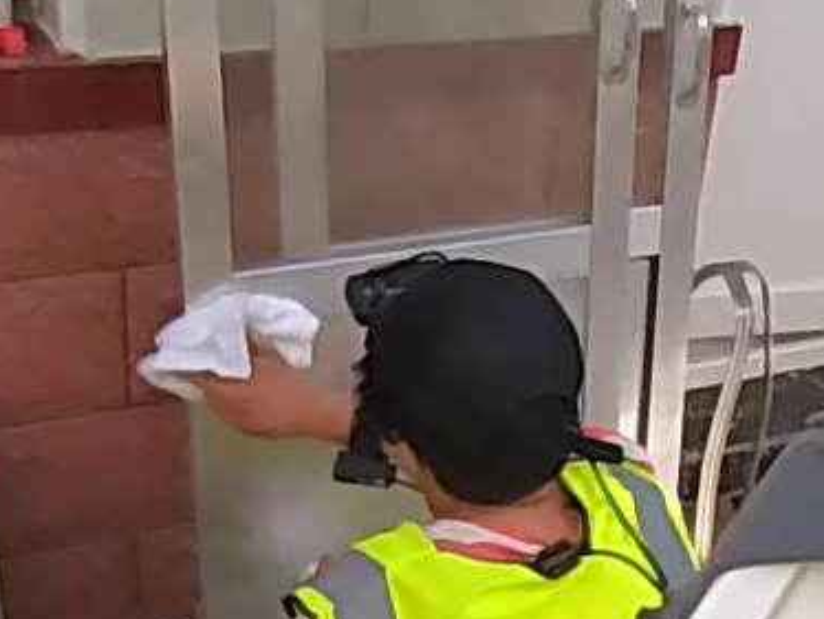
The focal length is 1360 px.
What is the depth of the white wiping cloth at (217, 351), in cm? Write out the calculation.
Edge pixels: (137, 368), (319, 319)
Actual span ≈ 20.9 cm
Span in pixels = √((319 - 137)² + (368 - 319)²) = 188 px
Distance from the camera = focal length · actual span / span in pixels = 1360 · 20.9 / 188 = 151.2 cm
